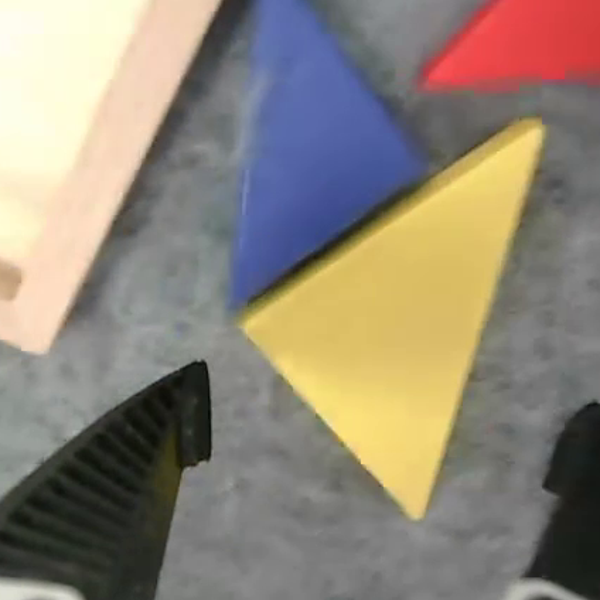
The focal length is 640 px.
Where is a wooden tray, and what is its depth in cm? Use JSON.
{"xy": [99, 169], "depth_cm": 12.0}
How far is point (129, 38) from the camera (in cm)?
11.5
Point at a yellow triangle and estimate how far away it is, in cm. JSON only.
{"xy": [405, 327], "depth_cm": 13.0}
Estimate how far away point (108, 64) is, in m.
0.117
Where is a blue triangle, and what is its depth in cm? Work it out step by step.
Location: (310, 142)
Opposite edges: (254, 130), (413, 143)
Size in pixels = √((413 - 254)² + (143 - 130)²) = 160 px
Physical size ≈ 3.0 cm
Depth = focal length × physical size / size in pixels = 640 × 3.0 / 160 = 12.0 cm
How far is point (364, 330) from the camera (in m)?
0.131
